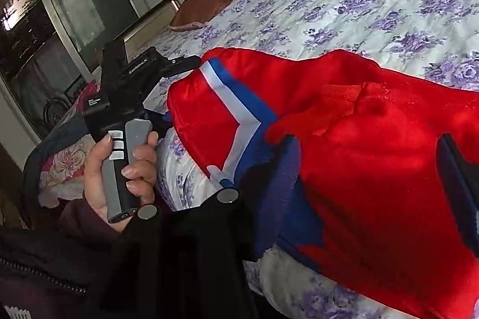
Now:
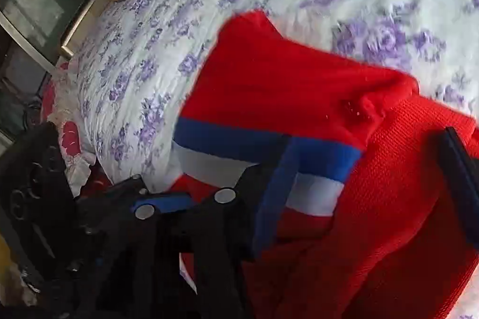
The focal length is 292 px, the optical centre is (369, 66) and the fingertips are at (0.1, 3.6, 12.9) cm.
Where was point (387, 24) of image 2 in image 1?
[469, 63]
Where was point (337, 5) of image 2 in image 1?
[427, 52]
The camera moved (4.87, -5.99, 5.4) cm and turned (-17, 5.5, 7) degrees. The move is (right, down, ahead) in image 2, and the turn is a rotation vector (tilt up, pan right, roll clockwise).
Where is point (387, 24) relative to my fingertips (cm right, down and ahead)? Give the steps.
In image 1: (469, 63)
Lens distortion: small
Without the rotation = (469, 63) rotated by (17, -5.5, -7) degrees = (436, -36)
Disparity in y = -36 − 24 = -60 px
Pixels from centre = -36 − 66 = -102 px
Depth = (focal length × move down − pixels from centre × move ahead) ÷ disparity = (292 × (-5.99) − (-102) × 5.4) ÷ (-60) = (-1749.08 − (-550.8)) ÷ (-60) = -1198.28 ÷ (-60) = 20.0 cm
Right of the camera = (x − centre x) × depth ÷ focal length = (387 − 369) × 20.0 ÷ 292 = 1.2 cm
Down from the camera = (y − centre y) × depth ÷ focal length = (24 − 66) × 20.0 ÷ 292 = -2.9 cm
Offset = (right, down, depth) − fingertips = (1.2, -2.9, 20.0) − (0.1, 3.6, 12.9) = (1.1, -6.5, 7.1) cm
Would the fingertips close on that exact spot? no
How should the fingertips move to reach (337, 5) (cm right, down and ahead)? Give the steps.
In image 1: (427, 52)
Lens distortion: small
Without the rotation = (427, 52) rotated by (17, -5.5, -7) degrees = (393, -44)
Disparity in x = 393 − 337 = 56 px
Pixels from centre = 393 − 369 = 24 px
Depth = (focal length × move right − pixels from centre × move ahead) ÷ disparity = (292 × 4.87 − 24 × 5.4) ÷ 56 = (1422.04 − 129.6) ÷ 56 = 1292.44 ÷ 56 = 23.1 cm
Right of the camera = (x − centre x) × depth ÷ focal length = (337 − 369) × 23.1 ÷ 292 = -2.5 cm
Down from the camera = (y − centre y) × depth ÷ focal length = (5 − 66) × 23.1 ÷ 292 = -4.8 cm
Offset = (right, down, depth) − fingertips = (-2.5, -4.8, 23.1) − (0.1, 3.6, 12.9) = (-2.6, -8.4, 10.2) cm
Would the fingertips close on that exact spot? no
